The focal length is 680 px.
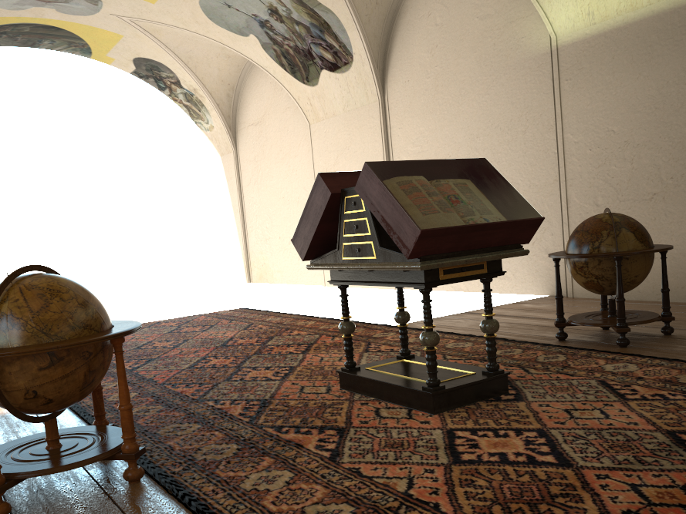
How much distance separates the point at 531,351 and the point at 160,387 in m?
3.86

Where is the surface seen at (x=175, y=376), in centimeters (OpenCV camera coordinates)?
(-185, 133, 752)

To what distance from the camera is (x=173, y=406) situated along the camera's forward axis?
615 centimetres

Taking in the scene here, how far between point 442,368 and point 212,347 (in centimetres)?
431

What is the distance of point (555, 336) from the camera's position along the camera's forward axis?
7977mm

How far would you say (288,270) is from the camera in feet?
64.6

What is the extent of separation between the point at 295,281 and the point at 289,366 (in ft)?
39.1

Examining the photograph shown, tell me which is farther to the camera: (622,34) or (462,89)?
(462,89)

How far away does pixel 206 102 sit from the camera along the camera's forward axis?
2100 cm

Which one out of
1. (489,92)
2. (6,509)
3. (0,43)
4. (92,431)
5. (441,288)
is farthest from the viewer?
(0,43)

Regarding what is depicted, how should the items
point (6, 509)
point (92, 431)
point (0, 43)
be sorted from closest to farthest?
point (6, 509), point (92, 431), point (0, 43)

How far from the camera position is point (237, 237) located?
2221 centimetres

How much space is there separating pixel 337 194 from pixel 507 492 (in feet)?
9.47

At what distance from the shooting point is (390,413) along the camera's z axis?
525 cm

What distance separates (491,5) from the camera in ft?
40.2

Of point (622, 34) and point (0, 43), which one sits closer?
point (622, 34)

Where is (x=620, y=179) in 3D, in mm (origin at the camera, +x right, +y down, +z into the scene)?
(4157, -1151, 10314)

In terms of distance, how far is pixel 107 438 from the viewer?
4.53 meters

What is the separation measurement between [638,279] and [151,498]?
18.0 ft

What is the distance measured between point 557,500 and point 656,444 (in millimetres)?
1043

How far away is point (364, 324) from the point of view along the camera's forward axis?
10.1 meters

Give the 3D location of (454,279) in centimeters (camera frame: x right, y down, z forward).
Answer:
(84, 17, 520)

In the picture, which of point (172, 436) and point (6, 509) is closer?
point (6, 509)
